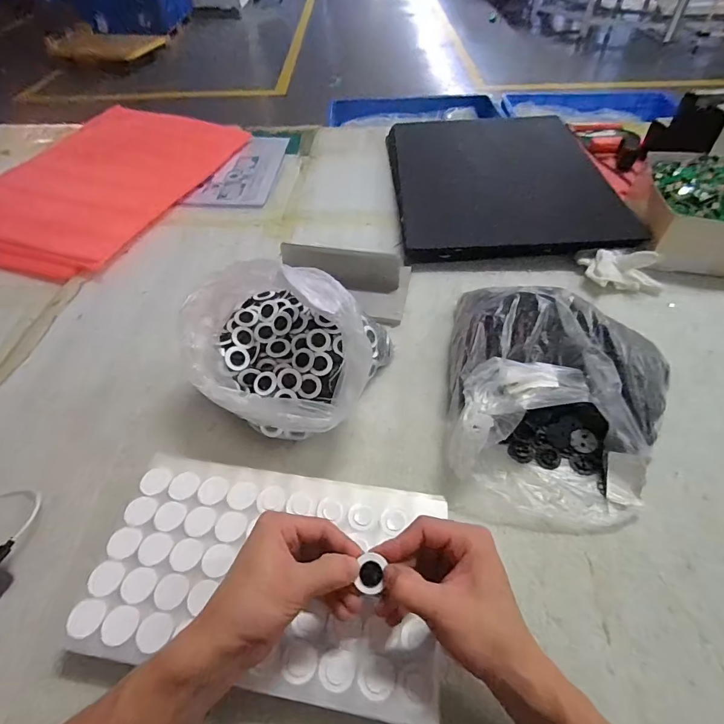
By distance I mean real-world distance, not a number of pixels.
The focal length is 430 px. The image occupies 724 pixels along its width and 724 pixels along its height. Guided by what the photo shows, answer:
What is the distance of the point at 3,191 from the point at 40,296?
24.3 centimetres

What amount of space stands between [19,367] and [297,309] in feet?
1.244

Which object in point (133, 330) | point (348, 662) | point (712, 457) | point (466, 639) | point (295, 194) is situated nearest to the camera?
point (466, 639)

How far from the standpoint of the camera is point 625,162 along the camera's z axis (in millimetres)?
851

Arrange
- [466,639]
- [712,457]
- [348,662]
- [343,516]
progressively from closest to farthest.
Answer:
[466,639] < [348,662] < [343,516] < [712,457]

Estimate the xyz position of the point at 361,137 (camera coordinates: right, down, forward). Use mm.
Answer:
(-1, -505, 963)

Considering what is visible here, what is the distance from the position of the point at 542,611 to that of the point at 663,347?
0.390 meters

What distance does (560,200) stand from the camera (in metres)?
0.702

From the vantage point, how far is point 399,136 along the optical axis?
35.98 inches

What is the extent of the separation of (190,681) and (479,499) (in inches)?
11.11

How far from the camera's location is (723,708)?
32.7 centimetres

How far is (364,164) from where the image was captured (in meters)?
0.896

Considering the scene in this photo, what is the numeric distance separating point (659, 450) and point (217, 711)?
48.4cm

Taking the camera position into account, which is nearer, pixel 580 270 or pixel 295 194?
pixel 580 270

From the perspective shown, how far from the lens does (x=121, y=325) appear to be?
59.9 cm

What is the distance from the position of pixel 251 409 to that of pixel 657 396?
42.4 centimetres

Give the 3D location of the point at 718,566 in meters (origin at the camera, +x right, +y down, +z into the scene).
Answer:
(0.328, 0.188, 0.395)

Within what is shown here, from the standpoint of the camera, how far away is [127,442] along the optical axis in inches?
18.81

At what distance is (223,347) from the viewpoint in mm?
469

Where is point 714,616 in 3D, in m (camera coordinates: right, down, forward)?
(0.302, 0.218, 0.367)

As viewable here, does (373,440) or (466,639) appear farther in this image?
(373,440)

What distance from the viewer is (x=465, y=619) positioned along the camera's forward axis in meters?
0.271

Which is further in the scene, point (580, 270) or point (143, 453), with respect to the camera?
point (580, 270)
